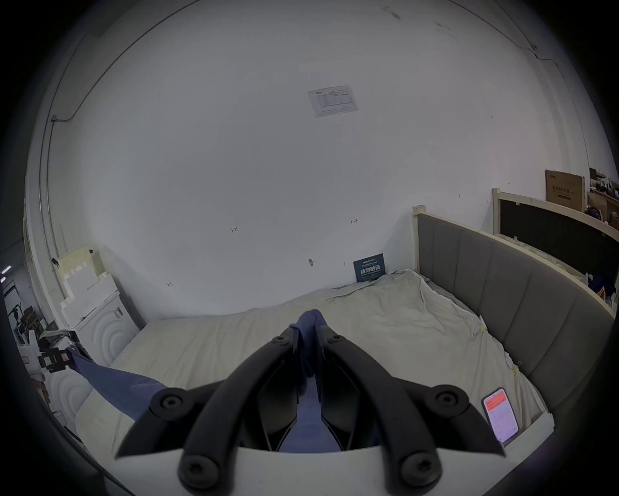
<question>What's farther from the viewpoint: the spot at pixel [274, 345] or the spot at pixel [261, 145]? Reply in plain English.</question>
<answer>The spot at pixel [261, 145] lies farther out.</answer>
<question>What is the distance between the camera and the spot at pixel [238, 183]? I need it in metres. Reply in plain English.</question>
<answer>I'd estimate 0.832 m.</answer>
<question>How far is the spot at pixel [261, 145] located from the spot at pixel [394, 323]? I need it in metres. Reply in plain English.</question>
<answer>~0.965 m</answer>
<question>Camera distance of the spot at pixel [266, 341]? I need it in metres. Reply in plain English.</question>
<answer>Depth: 0.712 m.</answer>
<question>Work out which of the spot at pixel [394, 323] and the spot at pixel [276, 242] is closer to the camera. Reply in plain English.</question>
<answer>The spot at pixel [394, 323] is nearer the lens.</answer>
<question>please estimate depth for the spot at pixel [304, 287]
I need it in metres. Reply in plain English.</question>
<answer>I'd estimate 1.010 m.</answer>
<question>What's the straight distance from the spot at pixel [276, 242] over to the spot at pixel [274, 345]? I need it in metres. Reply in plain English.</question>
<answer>~0.866 m</answer>
